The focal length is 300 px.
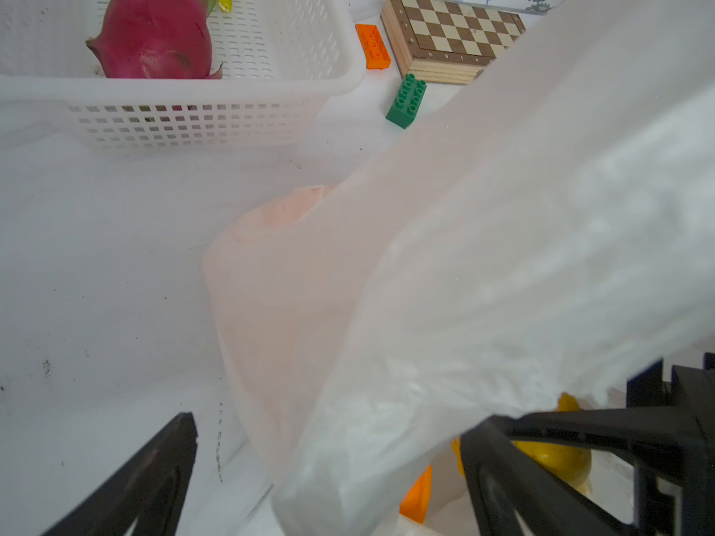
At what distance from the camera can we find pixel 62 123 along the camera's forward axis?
18.7 cm

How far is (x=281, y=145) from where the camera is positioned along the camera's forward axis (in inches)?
12.16

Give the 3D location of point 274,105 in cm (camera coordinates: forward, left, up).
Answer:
(22.3, 6.5, 11.7)

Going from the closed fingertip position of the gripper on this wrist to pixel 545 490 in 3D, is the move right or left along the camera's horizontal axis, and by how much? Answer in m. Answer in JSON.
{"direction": "right", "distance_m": 0.050}

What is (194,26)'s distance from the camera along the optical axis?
0.768 ft

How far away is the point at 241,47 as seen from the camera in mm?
327

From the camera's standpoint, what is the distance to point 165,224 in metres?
0.248

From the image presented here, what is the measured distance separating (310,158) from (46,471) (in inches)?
12.26

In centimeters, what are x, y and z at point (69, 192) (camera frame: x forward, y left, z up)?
(22.8, 24.3, 6.0)

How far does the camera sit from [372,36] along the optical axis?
402 mm

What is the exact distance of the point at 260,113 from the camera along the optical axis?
0.230m

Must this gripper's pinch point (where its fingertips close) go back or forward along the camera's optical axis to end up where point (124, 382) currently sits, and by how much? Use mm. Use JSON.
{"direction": "forward", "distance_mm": 111}

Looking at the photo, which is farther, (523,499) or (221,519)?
(221,519)

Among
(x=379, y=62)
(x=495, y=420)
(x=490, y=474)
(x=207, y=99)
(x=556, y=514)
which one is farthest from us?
(x=379, y=62)

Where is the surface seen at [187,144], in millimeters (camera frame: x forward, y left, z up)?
(262, 158, 108)

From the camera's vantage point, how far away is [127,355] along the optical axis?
0.211m

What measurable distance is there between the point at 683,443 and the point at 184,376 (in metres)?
0.264

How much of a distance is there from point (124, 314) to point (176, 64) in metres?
0.192

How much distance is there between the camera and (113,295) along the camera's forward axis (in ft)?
0.718

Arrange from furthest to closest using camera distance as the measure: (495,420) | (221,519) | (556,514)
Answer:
(221,519) > (495,420) > (556,514)

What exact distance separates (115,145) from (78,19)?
0.163m

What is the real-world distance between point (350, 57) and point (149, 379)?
27.9cm

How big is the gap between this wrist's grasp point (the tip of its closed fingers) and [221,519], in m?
0.178

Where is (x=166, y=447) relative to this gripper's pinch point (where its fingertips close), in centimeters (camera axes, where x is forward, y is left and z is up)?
(-2.0, 4.0, 0.5)

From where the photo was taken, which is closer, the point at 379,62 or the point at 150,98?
the point at 150,98

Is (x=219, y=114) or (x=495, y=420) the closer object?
(x=495, y=420)

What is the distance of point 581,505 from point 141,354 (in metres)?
0.257
